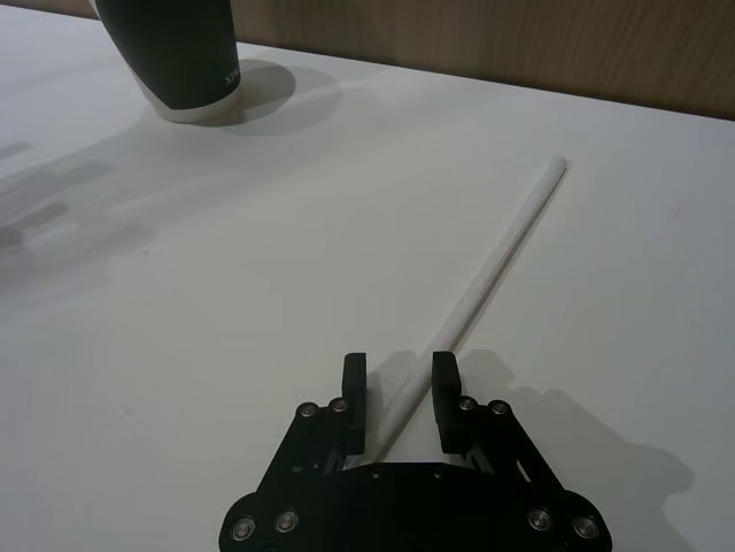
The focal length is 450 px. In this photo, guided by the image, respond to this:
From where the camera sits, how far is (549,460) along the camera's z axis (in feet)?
0.533

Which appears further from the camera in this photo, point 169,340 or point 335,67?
point 335,67

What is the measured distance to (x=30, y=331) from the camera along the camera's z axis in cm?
20.3

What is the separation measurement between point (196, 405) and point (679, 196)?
0.873 feet

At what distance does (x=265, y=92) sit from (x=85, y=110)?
12.9cm

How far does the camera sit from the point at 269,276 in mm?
220

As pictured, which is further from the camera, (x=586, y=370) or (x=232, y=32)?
(x=232, y=32)

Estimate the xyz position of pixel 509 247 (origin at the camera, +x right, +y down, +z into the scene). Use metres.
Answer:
(0.070, -0.014, 0.227)

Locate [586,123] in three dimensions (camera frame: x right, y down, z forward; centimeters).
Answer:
(13.9, -9.8, 28.7)

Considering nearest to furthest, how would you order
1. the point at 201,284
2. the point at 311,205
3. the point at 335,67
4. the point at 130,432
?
the point at 130,432 < the point at 201,284 < the point at 311,205 < the point at 335,67

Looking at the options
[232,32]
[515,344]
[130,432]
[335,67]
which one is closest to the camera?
[130,432]

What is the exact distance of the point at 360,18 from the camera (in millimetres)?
331

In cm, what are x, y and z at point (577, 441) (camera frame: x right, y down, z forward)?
(7.7, 6.1, 16.7)

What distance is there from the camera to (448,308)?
206 mm

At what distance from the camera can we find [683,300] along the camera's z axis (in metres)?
0.206

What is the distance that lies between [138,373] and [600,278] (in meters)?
0.212

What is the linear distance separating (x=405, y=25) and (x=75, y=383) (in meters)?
0.302

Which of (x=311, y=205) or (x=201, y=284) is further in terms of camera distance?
(x=311, y=205)

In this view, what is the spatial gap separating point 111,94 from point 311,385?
28.9cm

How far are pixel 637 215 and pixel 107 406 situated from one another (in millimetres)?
269

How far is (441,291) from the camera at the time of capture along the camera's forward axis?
212 mm

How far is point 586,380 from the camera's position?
0.182 metres

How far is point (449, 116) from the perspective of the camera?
29.8cm
